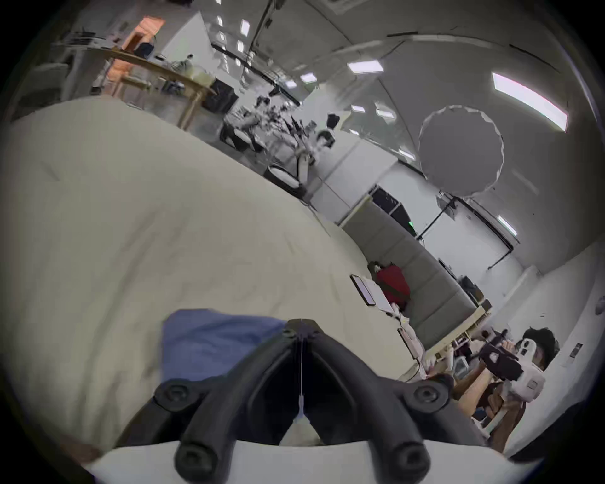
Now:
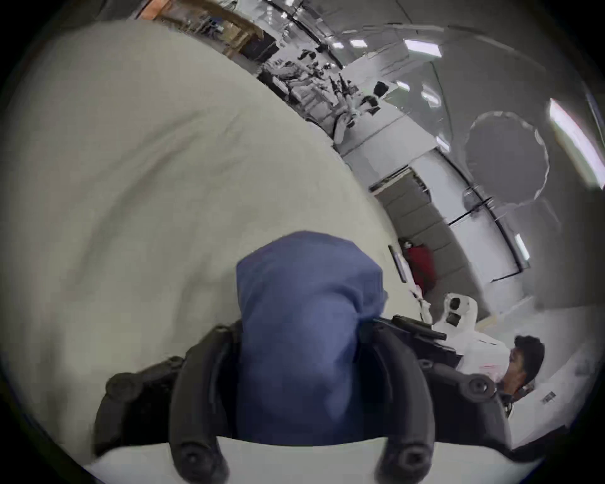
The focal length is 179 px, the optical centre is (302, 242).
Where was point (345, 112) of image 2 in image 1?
[304, 152]
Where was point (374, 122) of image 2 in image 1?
[335, 153]
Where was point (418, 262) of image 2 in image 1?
[389, 281]
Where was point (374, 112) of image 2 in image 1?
[331, 145]
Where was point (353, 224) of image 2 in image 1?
[298, 271]
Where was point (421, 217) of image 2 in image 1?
[387, 237]
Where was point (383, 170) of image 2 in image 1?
[351, 197]
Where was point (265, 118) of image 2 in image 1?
[212, 197]
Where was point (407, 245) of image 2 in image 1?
[377, 268]
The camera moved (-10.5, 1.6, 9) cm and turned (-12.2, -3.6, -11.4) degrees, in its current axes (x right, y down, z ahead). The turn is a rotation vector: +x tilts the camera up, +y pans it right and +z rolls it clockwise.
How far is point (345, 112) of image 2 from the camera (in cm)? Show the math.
Match in image 1: (304, 152)
Lens distortion: too large to triangulate
Estimated depth ≈ 200.7 cm
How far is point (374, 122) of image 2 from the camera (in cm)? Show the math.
Match in image 1: (335, 153)
Lens distortion: too large to triangulate
Estimated depth ≈ 288.1 cm
